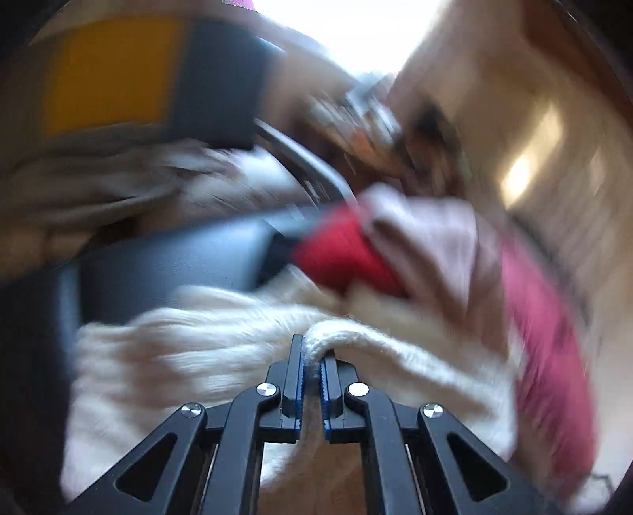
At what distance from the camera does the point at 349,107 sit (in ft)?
3.821

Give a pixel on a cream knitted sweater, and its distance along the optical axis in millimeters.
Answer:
[221,348], 148 millimeters

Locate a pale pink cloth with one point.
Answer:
[431,237]

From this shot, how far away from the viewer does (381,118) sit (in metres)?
1.149

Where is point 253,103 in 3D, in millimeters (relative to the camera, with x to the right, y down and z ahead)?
(-209, -607, 695)

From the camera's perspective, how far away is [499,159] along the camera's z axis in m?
1.875

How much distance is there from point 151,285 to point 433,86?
8.225 ft

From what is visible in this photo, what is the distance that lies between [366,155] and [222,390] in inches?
44.87

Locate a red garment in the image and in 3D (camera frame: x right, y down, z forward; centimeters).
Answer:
(340, 258), at (2.8, -1.6, 24.2)

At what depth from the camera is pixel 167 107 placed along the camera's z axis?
1.625 feet

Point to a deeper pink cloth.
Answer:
[550,356]

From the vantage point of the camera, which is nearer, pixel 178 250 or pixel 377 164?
pixel 178 250

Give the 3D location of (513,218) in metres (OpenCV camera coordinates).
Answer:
(2.197, -0.604, 1.941)

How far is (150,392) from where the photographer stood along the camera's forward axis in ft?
0.411

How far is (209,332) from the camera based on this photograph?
0.496 feet

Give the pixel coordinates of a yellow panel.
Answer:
(107, 75)

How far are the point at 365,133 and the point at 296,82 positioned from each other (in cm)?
46.3

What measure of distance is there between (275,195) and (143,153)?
404 millimetres

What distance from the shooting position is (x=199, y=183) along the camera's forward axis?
50.4cm

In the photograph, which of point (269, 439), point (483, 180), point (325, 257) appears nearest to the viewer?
point (269, 439)

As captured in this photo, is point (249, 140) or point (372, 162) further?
point (372, 162)

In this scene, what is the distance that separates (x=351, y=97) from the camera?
45.77 inches
